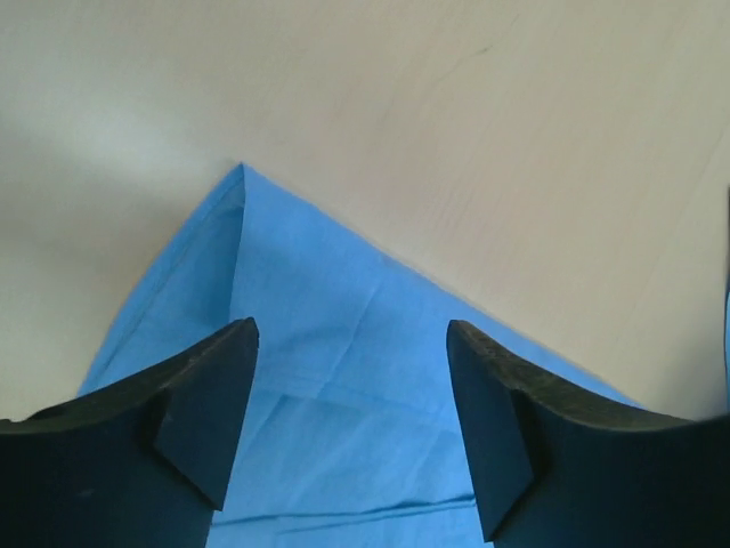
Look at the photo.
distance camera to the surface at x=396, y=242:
247mm.
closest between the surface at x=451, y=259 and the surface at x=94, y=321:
The surface at x=94, y=321.
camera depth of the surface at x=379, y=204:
239mm.
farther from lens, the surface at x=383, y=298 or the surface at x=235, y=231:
The surface at x=383, y=298.
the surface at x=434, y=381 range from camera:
263mm.
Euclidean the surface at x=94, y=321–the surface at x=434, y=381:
178mm.
